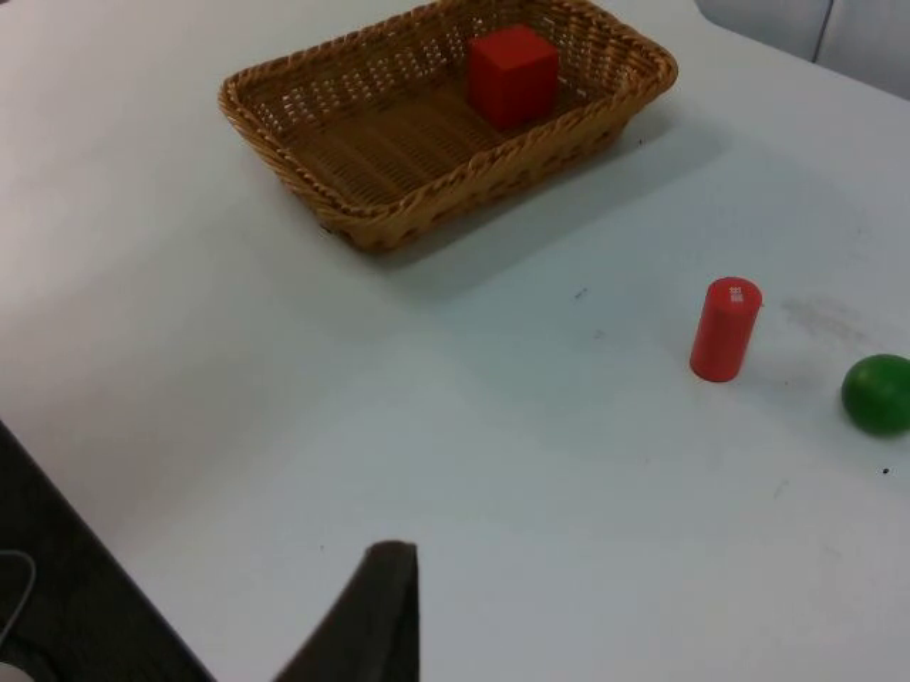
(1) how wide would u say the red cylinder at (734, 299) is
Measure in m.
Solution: 0.027 m or so.
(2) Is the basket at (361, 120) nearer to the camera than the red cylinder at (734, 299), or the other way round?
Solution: Looks like the red cylinder.
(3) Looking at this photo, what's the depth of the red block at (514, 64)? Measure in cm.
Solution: That's 62.4 cm.
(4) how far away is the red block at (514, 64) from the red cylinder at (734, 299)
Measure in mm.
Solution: I get 258 mm.
